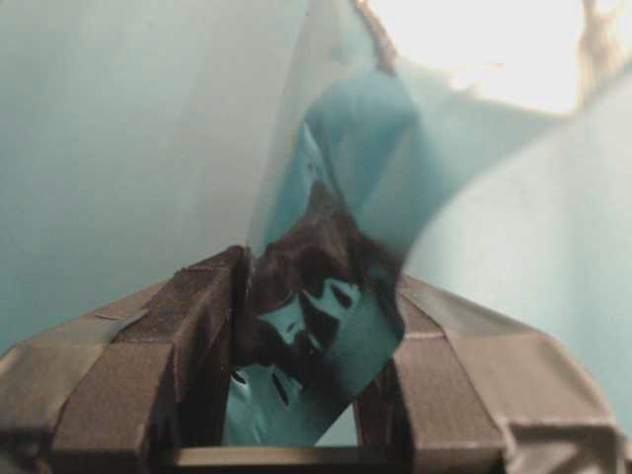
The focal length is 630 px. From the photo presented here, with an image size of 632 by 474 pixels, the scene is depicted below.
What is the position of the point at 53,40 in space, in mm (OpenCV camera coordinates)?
(-91, -70, 227)

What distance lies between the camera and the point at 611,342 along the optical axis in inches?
7.88

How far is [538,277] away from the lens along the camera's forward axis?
0.208 metres

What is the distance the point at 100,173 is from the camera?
0.201m

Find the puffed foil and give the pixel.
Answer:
(331, 248)

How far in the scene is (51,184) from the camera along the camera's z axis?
19.7cm

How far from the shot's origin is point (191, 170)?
0.206m

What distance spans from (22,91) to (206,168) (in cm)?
7.0

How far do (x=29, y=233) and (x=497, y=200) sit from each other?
15.5 cm

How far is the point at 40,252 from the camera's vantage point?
18.5cm

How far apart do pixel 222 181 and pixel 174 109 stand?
3.4cm

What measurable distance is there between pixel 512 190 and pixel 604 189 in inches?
1.52

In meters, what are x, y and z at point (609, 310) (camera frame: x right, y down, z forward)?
(0.100, 0.026, 0.206)

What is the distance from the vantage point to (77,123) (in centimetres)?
20.9

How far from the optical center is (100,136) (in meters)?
0.208
